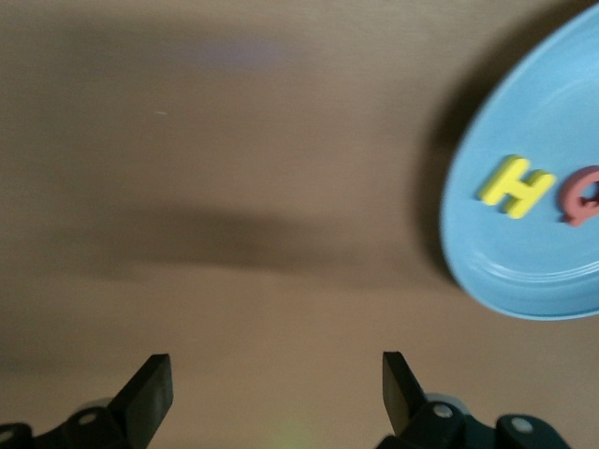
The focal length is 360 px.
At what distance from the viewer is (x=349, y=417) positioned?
32.2cm

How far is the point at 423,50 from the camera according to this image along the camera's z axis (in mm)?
176

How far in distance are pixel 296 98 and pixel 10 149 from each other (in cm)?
14.9

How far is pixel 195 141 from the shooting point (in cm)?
19.0

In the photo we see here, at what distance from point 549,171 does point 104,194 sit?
256mm

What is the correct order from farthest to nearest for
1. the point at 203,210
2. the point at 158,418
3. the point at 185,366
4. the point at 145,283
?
the point at 185,366
the point at 145,283
the point at 203,210
the point at 158,418

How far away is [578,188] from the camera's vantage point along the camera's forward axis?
211mm

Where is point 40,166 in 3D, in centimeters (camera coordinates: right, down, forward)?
(-13.8, -3.2, 19.0)

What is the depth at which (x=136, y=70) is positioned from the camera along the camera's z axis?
17.1 centimetres

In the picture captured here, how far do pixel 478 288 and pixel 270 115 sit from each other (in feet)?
0.548

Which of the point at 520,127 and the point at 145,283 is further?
the point at 145,283

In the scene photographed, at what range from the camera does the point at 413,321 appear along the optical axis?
10.52 inches

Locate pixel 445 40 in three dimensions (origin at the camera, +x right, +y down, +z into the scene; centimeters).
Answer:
(7.0, -9.0, 17.4)

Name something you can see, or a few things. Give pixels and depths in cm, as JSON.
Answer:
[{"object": "blue plate", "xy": [525, 271], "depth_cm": 24.3}]

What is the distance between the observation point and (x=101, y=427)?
9.9 cm

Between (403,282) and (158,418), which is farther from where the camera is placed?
(403,282)

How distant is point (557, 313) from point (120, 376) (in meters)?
0.317

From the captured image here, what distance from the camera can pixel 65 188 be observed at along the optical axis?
7.75 inches
